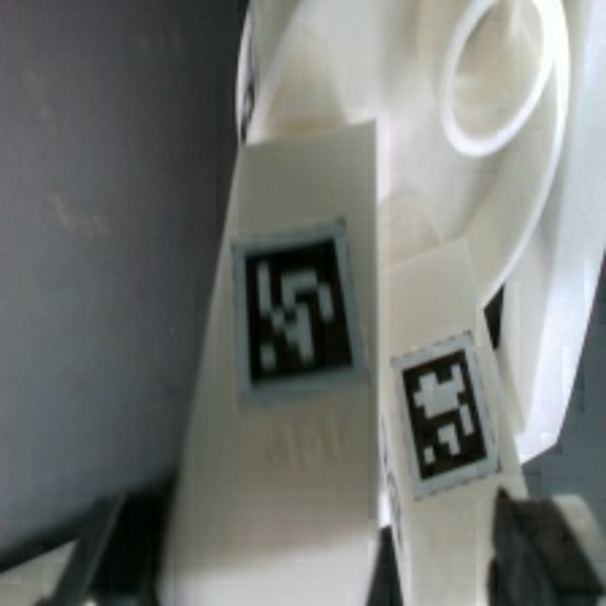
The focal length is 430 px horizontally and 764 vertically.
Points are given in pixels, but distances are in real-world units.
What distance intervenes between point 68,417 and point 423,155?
0.563ft

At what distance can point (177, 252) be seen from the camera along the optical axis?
0.558 ft

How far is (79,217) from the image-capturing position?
158 mm

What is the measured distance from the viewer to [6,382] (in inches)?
7.35

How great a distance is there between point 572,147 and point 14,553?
0.949 feet

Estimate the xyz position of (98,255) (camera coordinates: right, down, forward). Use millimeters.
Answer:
(-81, -9, 166)

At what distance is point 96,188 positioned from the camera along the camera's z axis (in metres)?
0.154

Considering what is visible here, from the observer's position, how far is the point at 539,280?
0.553ft

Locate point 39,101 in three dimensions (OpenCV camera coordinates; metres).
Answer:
(-0.086, -0.036, 0.138)

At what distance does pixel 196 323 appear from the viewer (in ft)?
0.614

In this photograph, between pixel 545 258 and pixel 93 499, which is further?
pixel 93 499

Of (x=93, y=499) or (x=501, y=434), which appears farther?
(x=93, y=499)

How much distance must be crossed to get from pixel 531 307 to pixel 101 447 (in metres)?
0.202

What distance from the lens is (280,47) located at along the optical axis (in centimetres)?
10.6

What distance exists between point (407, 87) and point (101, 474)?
18.4 centimetres

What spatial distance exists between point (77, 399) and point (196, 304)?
0.211ft

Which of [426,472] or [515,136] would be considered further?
[515,136]

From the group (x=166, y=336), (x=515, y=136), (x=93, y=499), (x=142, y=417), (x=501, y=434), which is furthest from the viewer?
(x=93, y=499)

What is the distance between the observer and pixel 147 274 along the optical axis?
0.566 feet

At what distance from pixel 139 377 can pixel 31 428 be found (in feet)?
0.179

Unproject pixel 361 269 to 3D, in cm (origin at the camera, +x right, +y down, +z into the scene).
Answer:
(1.1, -0.3, 8.8)

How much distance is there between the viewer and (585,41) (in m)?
0.120

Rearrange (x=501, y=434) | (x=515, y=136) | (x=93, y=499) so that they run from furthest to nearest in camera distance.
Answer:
(x=93, y=499) > (x=515, y=136) > (x=501, y=434)
